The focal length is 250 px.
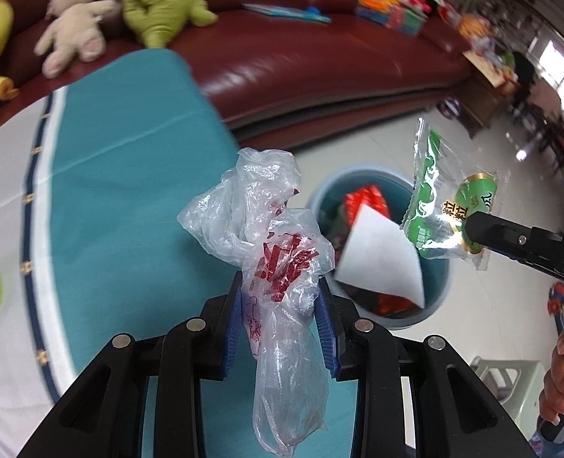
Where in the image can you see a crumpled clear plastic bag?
(268, 245)

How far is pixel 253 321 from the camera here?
10.1cm

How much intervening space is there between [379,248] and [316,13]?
107.9cm

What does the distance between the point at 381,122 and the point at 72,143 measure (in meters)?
1.271

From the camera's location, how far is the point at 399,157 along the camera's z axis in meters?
1.019

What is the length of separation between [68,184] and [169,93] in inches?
6.66

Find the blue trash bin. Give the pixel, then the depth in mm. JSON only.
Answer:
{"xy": [437, 290], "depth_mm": 287}

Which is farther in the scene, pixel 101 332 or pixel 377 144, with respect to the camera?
pixel 377 144

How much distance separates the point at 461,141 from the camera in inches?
49.17

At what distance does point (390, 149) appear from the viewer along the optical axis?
1033mm

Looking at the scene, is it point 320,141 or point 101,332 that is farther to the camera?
point 320,141

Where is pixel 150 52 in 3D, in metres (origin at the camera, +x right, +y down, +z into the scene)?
(-0.234, -0.311, 0.311)

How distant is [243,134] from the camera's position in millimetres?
573

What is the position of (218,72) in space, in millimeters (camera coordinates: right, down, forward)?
(-132, -328, 435)

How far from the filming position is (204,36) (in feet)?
1.602

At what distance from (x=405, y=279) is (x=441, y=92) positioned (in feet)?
4.350

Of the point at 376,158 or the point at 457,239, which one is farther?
the point at 376,158

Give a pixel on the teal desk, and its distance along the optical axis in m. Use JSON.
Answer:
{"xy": [131, 181], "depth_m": 0.205}

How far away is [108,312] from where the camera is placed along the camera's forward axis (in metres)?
0.152

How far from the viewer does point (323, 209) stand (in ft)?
1.067
